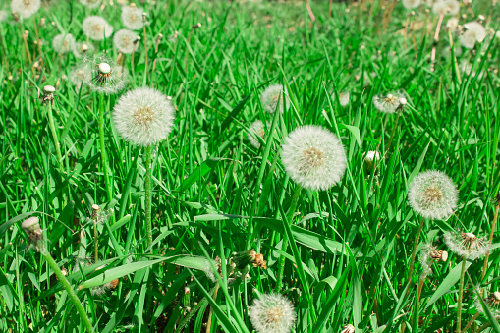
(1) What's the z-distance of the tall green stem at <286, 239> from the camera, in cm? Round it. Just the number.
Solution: 44
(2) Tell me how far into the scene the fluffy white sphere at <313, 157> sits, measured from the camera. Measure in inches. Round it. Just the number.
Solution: 16
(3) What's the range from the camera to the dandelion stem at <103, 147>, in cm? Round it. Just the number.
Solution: 47
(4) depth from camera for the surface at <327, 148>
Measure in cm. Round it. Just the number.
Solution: 43
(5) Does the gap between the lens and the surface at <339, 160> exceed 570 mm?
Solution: no
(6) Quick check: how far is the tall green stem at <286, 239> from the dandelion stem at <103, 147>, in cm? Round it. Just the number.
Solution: 16
